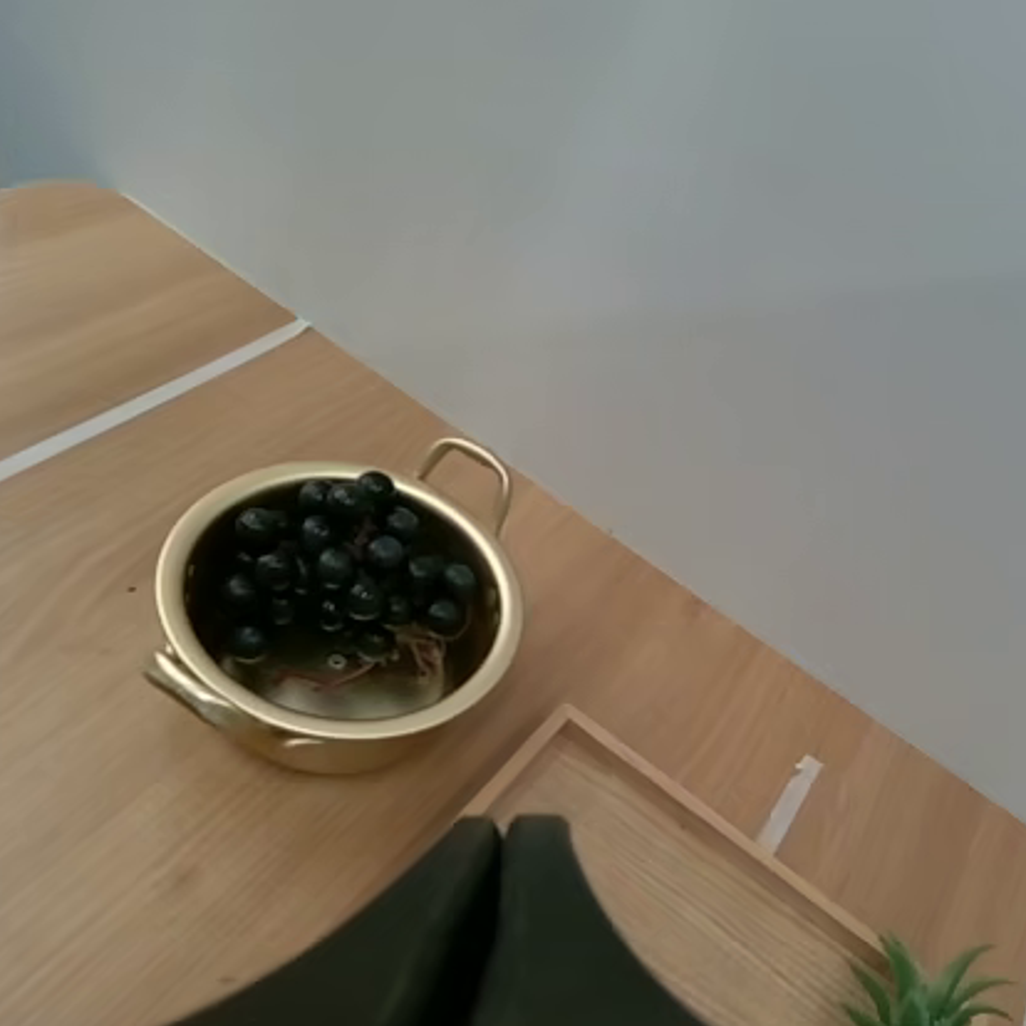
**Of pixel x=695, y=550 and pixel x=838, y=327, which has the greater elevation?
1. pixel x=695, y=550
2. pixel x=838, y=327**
2

